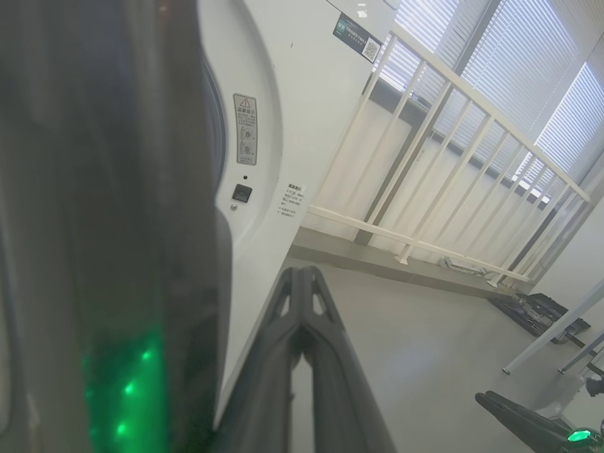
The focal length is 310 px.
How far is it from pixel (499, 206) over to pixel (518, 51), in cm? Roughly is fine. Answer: Roughly 84 cm.
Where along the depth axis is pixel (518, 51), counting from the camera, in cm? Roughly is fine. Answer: Roughly 140 cm.
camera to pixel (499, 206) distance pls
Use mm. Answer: Roughly 1837 mm.
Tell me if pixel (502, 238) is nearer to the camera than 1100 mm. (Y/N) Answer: N.
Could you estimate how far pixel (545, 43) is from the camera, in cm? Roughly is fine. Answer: Roughly 142 cm.
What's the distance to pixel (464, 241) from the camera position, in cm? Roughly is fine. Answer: Roughly 189 cm.
